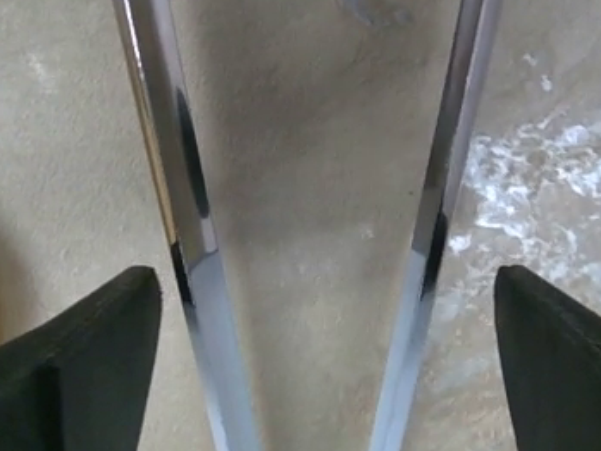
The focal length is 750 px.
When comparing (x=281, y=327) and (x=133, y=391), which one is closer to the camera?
(x=133, y=391)

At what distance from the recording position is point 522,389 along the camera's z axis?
5.06 inches

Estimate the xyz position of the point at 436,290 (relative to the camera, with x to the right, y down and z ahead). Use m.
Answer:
(0.032, 0.015, 0.174)

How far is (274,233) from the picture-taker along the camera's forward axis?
0.167 meters

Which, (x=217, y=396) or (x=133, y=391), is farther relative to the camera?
(x=217, y=396)

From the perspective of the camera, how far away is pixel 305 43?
0.149m

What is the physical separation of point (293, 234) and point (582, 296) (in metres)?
0.071

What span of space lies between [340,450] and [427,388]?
29 mm

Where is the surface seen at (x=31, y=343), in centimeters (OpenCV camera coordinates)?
(-3.7, 1.6, 10.4)

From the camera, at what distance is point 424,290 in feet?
0.571

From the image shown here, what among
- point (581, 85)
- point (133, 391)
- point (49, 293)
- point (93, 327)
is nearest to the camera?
point (93, 327)

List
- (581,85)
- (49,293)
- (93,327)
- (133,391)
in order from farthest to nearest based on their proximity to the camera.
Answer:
(49,293) → (581,85) → (133,391) → (93,327)

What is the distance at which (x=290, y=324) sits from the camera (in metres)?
0.177

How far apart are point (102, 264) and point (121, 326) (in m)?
0.050

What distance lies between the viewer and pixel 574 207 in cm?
16.5

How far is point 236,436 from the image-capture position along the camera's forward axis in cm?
19.1

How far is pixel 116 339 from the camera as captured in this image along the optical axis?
0.395 ft

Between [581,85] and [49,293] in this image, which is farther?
[49,293]

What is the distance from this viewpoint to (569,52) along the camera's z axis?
0.150m

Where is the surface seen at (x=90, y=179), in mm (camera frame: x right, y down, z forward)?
(-44, -10, 161)

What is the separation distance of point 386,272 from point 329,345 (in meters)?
0.023

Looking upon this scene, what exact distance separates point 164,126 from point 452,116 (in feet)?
0.195

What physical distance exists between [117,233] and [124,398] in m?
0.050
